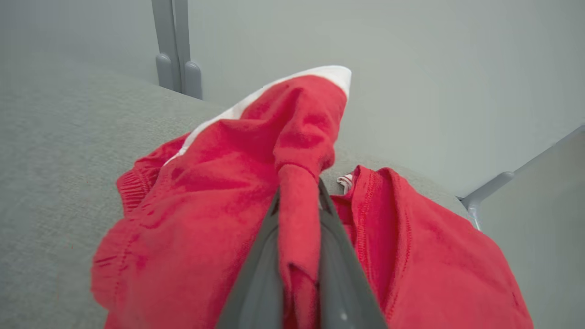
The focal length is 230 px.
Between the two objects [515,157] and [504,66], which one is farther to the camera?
[515,157]

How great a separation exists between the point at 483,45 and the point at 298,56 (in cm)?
37.5

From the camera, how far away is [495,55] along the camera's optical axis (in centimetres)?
44.6

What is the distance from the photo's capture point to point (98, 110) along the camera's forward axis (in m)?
0.230

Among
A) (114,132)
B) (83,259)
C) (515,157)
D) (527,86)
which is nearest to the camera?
(83,259)

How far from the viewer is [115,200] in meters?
0.175

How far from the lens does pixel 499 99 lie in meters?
0.512

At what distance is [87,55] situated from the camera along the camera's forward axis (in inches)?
21.40

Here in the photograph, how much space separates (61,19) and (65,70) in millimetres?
411

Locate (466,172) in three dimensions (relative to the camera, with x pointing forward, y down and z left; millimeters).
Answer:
(689, 29, -543)

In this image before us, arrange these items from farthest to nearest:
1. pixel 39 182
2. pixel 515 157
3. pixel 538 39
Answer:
pixel 515 157, pixel 538 39, pixel 39 182

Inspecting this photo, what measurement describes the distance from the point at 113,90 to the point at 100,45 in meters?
0.417

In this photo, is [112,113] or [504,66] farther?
[504,66]

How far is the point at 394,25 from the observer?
1.421 ft

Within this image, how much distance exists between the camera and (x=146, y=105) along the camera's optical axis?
0.260 meters

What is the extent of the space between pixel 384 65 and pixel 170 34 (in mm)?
481

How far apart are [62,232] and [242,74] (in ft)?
1.566

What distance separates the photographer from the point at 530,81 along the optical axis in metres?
0.473

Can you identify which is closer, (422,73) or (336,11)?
(336,11)

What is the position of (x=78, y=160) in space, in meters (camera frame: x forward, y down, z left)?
(0.186, -0.003, 0.180)

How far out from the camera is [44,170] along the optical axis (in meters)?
0.171

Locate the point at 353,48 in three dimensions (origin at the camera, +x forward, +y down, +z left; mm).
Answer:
(473, -243, -132)
